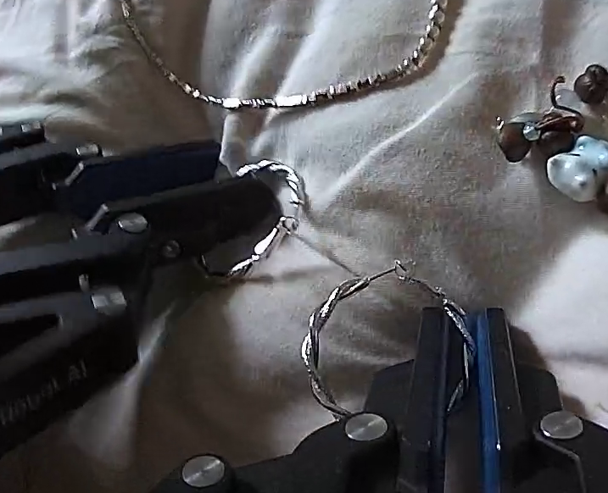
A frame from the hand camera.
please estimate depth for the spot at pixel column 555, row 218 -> Somewhere near 10.0 cm.
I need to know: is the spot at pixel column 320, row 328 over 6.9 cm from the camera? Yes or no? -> Yes.
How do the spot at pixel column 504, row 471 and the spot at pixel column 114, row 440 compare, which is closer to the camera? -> The spot at pixel column 504, row 471 is in front.
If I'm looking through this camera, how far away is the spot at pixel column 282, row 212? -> It's about 12.7 cm away.
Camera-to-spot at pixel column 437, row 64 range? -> That's 12.4 cm.
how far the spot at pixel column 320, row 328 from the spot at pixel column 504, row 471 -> Close to 5.1 cm.
